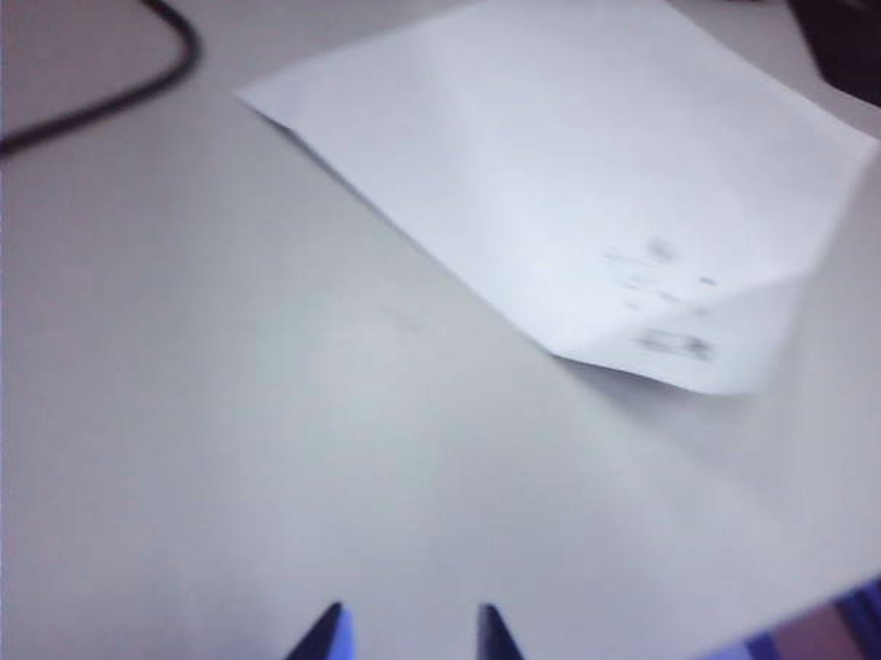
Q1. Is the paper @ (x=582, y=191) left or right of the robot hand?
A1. right

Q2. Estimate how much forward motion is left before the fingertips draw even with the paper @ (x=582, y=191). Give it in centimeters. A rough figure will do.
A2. 21 cm

